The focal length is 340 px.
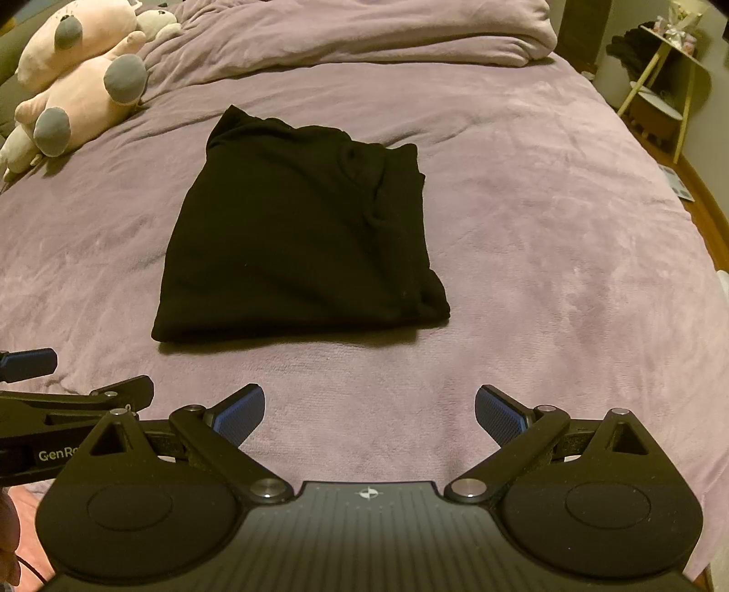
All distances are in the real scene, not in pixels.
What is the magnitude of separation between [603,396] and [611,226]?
0.21m

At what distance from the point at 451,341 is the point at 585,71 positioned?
10.263ft

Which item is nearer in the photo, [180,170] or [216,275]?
[216,275]

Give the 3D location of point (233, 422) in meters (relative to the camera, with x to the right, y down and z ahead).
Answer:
(-0.043, 0.037, 0.098)

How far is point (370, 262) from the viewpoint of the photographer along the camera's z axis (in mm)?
242

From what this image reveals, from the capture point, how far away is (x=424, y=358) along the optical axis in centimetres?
22.9

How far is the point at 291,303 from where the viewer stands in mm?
226

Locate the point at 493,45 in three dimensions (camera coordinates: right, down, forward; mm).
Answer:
(254, -534, 502)

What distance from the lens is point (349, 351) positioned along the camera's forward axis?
0.23 metres

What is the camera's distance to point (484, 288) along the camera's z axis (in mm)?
259

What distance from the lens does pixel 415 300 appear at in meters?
0.23

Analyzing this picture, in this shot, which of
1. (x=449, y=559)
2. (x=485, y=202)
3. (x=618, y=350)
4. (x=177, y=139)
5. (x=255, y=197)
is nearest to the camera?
(x=449, y=559)

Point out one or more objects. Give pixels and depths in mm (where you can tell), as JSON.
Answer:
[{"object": "small shelf stand", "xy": [660, 82]}, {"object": "bunched duvet", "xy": [364, 36], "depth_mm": 498}]

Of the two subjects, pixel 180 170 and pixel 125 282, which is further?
pixel 180 170

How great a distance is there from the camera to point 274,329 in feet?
0.76

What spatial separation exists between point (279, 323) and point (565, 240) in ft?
0.90

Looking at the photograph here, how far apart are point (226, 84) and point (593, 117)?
71.3 centimetres

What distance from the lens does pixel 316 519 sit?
0.159ft
